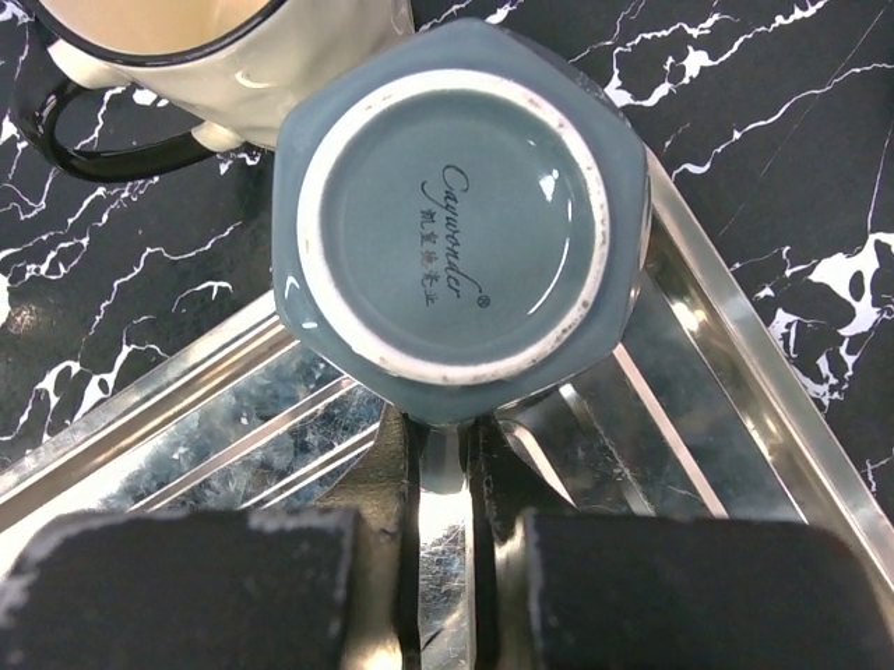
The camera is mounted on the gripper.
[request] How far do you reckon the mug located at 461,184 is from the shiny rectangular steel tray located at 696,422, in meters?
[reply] 0.146 m
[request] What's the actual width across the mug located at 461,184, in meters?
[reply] 0.062 m
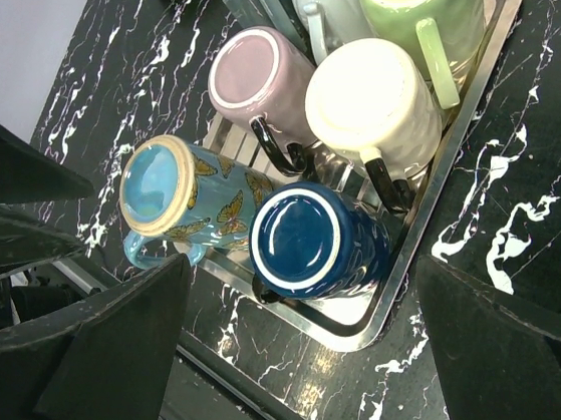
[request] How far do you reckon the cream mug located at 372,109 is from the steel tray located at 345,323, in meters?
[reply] 0.177 m
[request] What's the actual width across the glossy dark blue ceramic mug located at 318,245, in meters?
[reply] 0.078 m
